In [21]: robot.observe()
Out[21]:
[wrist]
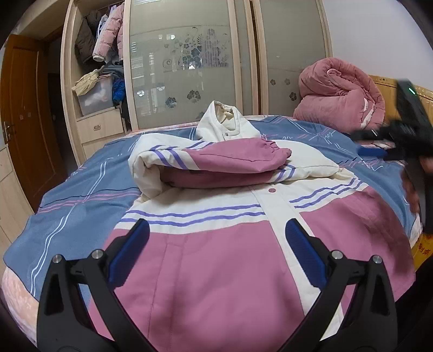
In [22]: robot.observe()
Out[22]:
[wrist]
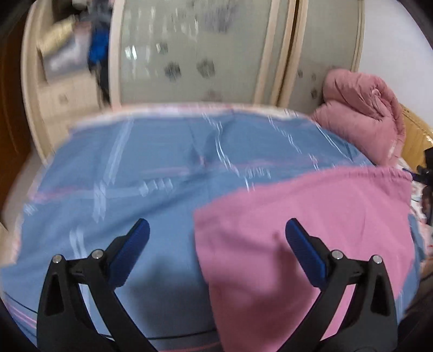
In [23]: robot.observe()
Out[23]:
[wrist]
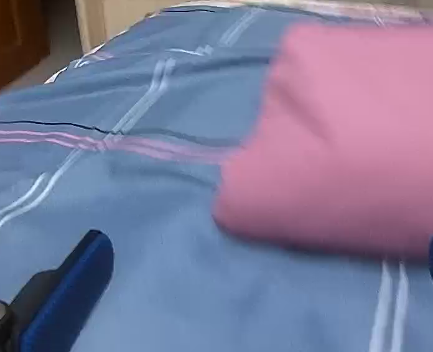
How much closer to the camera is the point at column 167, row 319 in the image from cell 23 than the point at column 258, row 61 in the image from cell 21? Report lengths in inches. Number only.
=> 33.8
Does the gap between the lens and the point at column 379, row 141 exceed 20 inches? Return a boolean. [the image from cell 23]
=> false
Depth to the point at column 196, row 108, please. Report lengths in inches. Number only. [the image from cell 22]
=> 26.1
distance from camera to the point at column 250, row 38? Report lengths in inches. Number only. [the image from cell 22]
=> 26.6
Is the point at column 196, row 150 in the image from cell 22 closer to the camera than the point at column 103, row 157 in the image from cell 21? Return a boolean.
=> true
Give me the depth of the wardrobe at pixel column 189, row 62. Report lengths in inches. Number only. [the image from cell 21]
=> 38.1
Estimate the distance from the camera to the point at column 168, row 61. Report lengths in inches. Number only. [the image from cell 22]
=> 26.0
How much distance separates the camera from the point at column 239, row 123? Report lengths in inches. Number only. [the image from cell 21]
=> 23.6
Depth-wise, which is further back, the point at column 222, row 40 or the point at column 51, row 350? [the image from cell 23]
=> point at column 222, row 40
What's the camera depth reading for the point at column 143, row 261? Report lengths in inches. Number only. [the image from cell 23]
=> 9.7
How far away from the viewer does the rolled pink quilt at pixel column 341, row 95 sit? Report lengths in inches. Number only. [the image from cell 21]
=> 28.8
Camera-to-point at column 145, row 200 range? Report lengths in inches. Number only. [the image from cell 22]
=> 9.4
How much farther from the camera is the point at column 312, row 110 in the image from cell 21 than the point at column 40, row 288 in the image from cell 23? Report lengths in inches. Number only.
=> 32.1
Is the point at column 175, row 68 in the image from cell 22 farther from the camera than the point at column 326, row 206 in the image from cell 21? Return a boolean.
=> true
